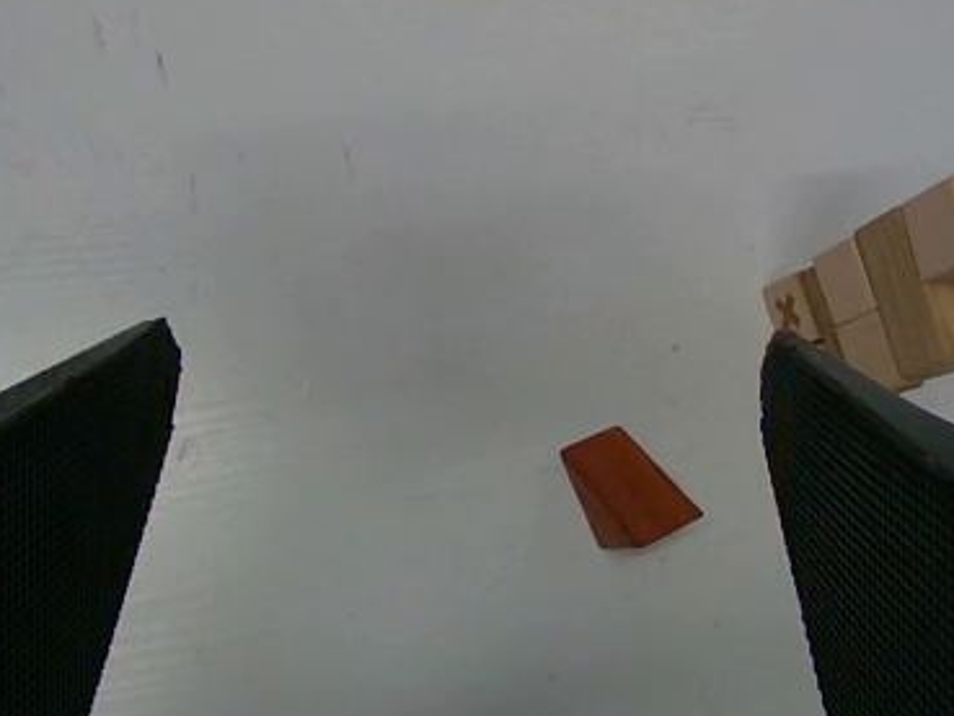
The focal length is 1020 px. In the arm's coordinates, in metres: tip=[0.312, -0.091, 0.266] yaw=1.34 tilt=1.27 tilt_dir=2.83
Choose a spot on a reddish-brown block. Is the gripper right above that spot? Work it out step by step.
Reddish-brown block: pixel (629, 489)
Spot straight below the gripper: (322, 507)
Error right in the image ≈ 0.115 m
Error up in the image ≈ 0.009 m
Image right, in the arm's axes = (cos(yaw), sin(yaw)) = (cos(1.34), sin(1.34)) = (0.229, 0.973)
Image up, in the arm's axes = (-sin(yaw), cos(yaw)) = (-0.973, 0.229)
Move = error right * image right + error up * image up = 0.115 * (0.229, 0.973) + 0.009 * (-0.973, 0.229) = (0.018, 0.114) m
New position = tip + move = (0.312, -0.091) + (0.018, 0.114) = (0.330, 0.023) m
Distance to move = sqrt(0.018^2 + 0.114^2) = 0.115 m
Lined up (within 0.02 m)? 0.115 >= 0.02, so no
